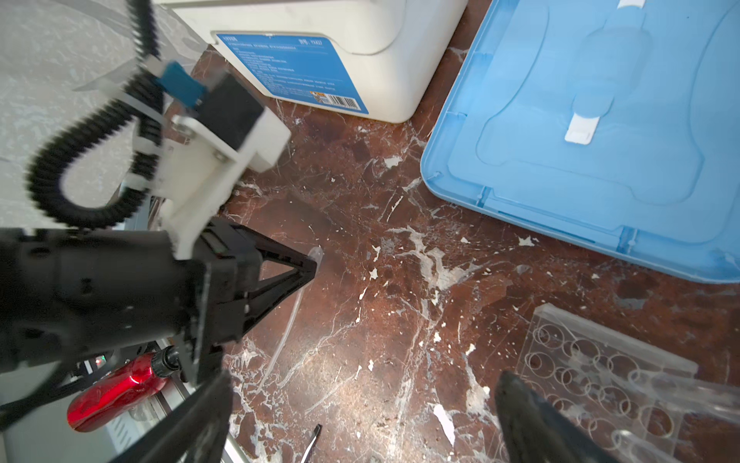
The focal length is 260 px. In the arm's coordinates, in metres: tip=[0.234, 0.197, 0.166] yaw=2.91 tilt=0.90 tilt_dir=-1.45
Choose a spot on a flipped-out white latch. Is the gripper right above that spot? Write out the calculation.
Flipped-out white latch: pixel (582, 129)
Going straight down, the gripper lands at: (429, 355)
Offset right in the picture ≈ 0.153 m
Offset up in the picture ≈ 0.176 m
Picture right, in the arm's axes = (cos(yaw), sin(yaw)) = (cos(2.91), sin(2.91)) = (-0.973, 0.230)
Picture up, in the arm's axes = (-sin(yaw), cos(yaw)) = (-0.230, -0.973)
Move = offset right * picture right + offset up * picture up = 0.153 * (-0.973, 0.230) + 0.176 * (-0.230, -0.973) = (-0.189, -0.136) m
Target = tip + move = (0.234, 0.197) + (-0.189, -0.136) = (0.045, 0.061) m
Length of the move = sqrt((-0.189)^2 + (-0.136)^2) = 0.233 m
Lined up (within 0.02 m)? 0.233 >= 0.02, so no
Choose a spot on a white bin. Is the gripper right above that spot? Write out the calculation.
White bin: pixel (348, 56)
Going straight down, the gripper lands at: (429, 355)
Offset right in the picture ≈ -0.033 m
Offset up in the picture ≈ 0.242 m
Picture right, in the arm's axes = (cos(yaw), sin(yaw)) = (cos(2.91), sin(2.91)) = (-0.973, 0.230)
Picture up, in the arm's axes = (-sin(yaw), cos(yaw)) = (-0.230, -0.973)
Move = offset right * picture right + offset up * picture up = -0.033 * (-0.973, 0.230) + 0.242 * (-0.230, -0.973) = (-0.024, -0.243) m
Target = tip + move = (0.234, 0.197) + (-0.024, -0.243) = (0.210, -0.046) m
Length of the move = sqrt((-0.024)^2 + (-0.243)^2) = 0.244 m
Lined up (within 0.02 m)? 0.244 >= 0.02, so no
